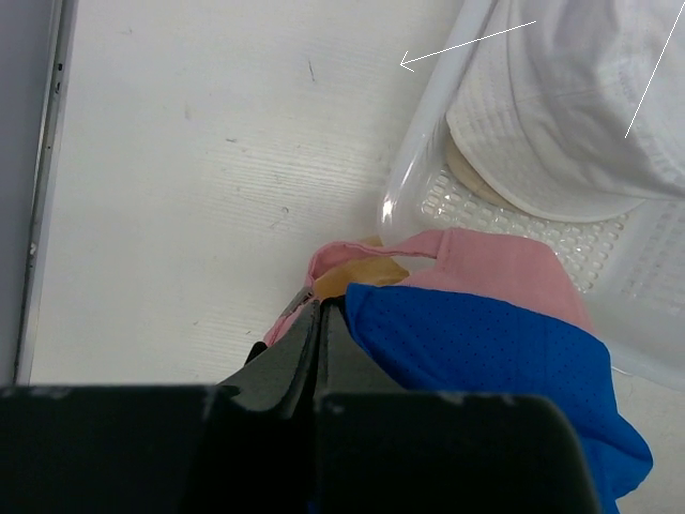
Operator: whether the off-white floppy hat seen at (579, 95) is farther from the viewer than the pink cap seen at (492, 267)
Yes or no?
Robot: yes
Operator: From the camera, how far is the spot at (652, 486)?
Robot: 40.2 cm
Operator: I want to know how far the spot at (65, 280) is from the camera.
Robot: 35.8 cm
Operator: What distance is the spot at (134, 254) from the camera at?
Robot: 35.7 cm
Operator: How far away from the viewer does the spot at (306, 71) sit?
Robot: 34.3 cm
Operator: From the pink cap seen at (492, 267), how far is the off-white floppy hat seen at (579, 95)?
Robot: 12.2 cm
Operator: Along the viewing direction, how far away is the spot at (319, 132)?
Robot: 35.0 cm
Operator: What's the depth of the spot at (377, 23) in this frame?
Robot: 34.0 cm
